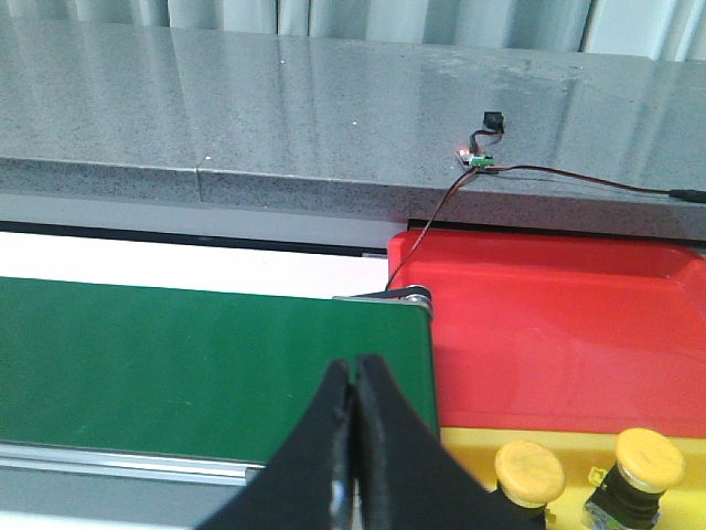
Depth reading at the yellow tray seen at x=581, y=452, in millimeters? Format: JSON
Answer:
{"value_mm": 371}
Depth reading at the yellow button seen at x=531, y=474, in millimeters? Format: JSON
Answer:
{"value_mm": 299}
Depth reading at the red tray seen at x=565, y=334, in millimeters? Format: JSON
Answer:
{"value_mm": 508}
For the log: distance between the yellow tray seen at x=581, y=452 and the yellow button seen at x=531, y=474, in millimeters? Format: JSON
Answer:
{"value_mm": 93}
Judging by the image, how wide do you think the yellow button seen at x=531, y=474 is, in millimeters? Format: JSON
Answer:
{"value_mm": 36}
